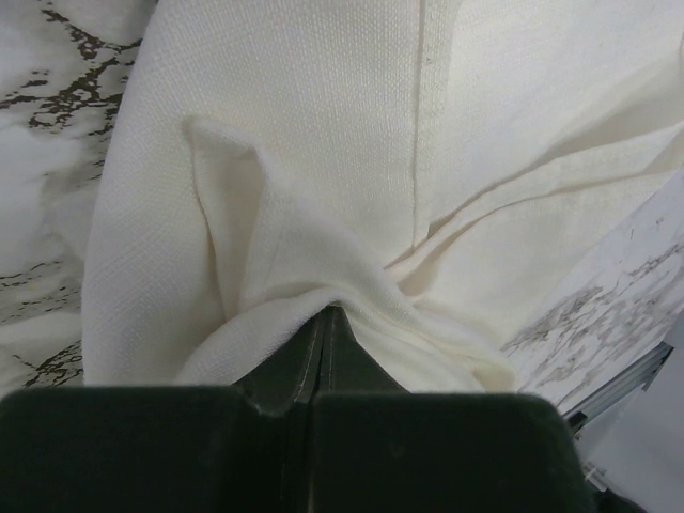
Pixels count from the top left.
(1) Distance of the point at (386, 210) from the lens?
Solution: 5.8 inches
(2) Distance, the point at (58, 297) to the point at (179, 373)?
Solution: 1.7 inches
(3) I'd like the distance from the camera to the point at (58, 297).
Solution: 4.1 inches
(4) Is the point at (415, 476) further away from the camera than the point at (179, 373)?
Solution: no
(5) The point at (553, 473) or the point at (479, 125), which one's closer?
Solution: the point at (553, 473)
